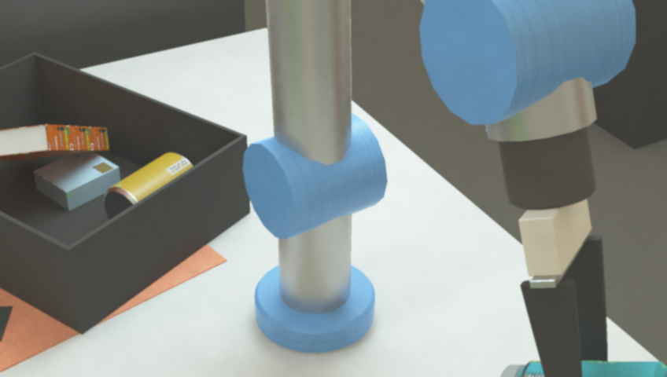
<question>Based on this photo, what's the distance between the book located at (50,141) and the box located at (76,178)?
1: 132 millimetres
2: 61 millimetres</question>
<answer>1</answer>
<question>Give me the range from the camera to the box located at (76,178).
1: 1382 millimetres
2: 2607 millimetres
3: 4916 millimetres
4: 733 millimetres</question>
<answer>1</answer>
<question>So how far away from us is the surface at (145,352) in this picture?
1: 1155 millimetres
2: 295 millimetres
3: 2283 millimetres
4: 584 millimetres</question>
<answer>1</answer>
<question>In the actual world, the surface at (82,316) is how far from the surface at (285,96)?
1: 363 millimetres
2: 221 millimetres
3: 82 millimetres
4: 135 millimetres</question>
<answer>1</answer>
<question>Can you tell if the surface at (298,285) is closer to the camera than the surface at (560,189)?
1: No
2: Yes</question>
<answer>1</answer>
